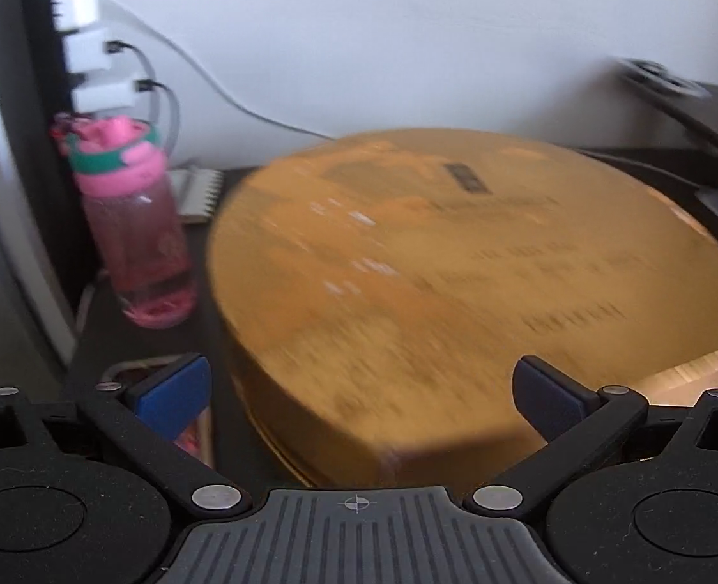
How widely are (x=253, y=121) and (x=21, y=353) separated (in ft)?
1.324

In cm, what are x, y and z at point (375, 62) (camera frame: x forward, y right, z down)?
(53.7, 2.0, -28.0)

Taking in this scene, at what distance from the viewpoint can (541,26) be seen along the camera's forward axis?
1.734 ft

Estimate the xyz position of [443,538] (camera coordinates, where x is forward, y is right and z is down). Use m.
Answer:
(0.056, 0.011, 0.032)

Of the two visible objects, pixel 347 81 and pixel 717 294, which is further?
pixel 347 81

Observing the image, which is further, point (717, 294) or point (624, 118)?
point (624, 118)

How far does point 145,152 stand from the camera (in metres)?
0.292

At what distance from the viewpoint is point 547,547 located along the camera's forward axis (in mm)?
53

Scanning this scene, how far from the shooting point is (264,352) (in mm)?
214

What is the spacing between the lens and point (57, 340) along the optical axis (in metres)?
0.470

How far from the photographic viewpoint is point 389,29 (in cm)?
51.2

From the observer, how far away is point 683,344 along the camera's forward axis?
19.8cm

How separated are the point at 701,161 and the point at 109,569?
2.922ft

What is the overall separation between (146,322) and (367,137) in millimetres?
244

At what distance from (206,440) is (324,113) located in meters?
0.431

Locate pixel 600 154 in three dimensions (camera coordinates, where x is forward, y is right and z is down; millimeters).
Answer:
(634, 366, -201)

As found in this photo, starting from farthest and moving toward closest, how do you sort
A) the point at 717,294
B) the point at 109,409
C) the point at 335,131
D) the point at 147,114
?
the point at 335,131
the point at 147,114
the point at 717,294
the point at 109,409

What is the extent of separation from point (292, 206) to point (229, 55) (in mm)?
315

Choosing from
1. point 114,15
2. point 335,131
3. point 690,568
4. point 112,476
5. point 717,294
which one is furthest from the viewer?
point 335,131

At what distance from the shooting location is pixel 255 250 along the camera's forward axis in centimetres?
26.9

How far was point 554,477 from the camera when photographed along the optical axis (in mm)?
67

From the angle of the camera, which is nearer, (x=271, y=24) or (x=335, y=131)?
(x=271, y=24)

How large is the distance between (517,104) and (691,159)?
1.152 ft
